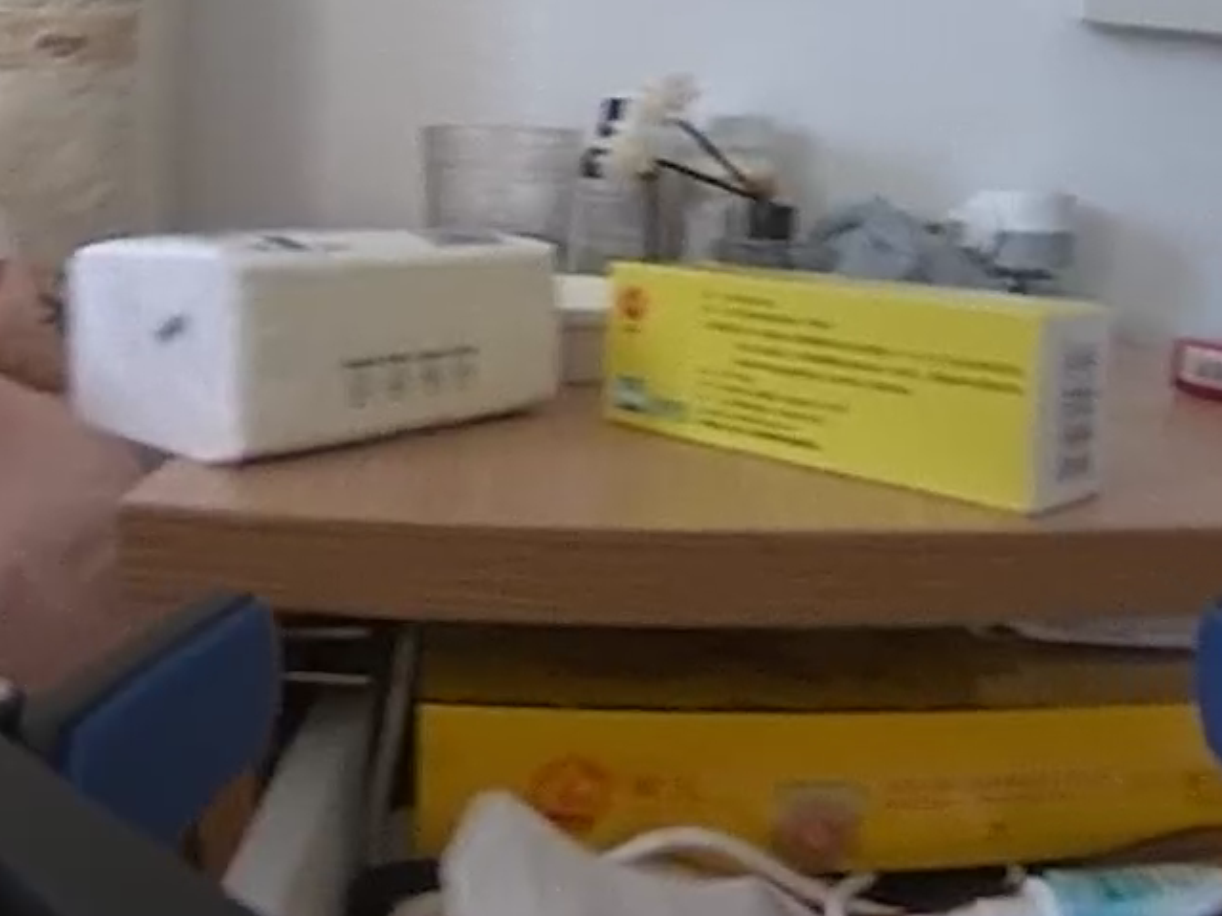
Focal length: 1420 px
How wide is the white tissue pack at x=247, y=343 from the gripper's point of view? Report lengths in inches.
2.4 in
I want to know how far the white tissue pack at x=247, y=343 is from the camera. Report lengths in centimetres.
35.7 cm
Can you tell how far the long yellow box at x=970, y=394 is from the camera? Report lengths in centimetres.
36.3 cm
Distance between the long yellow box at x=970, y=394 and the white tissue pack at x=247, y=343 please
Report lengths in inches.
7.5 in
